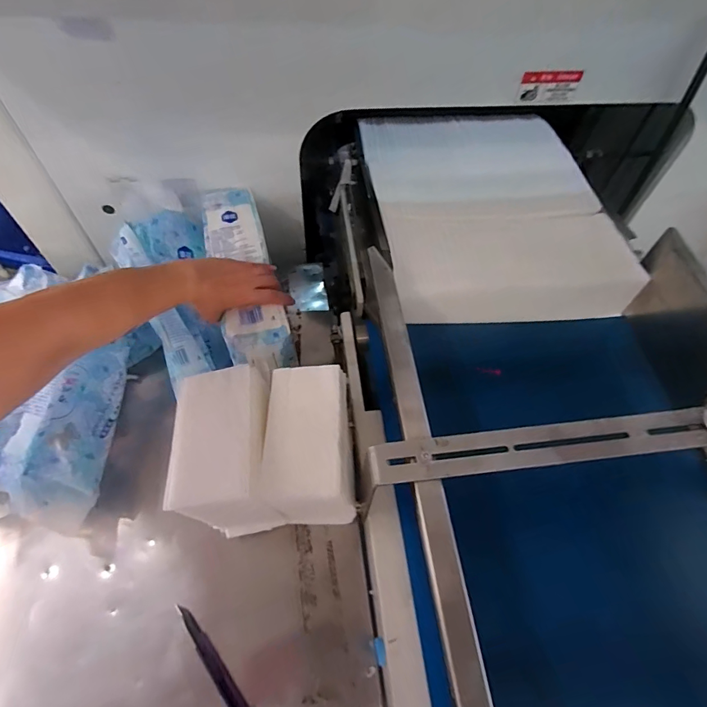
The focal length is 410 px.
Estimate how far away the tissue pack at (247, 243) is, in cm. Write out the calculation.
Endpoints: (221, 189), (268, 368)
Real size ≈ 28.5 cm
Apparent size = √((268 - 221)² + (368 - 189)²) = 185 px
Depth = focal length × real size / apparent size = 410 × 28.5 / 185 = 63.2 cm
